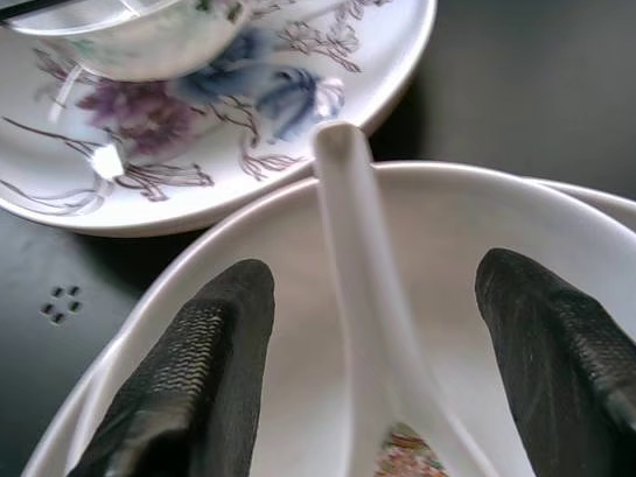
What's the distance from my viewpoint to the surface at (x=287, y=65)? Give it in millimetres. 219
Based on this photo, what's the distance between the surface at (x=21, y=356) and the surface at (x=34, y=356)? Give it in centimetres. 0.5
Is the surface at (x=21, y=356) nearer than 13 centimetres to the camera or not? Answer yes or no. No.
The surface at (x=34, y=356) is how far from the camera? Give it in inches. 7.1
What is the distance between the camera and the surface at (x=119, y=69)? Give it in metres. 0.203
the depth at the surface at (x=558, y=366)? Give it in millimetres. 66
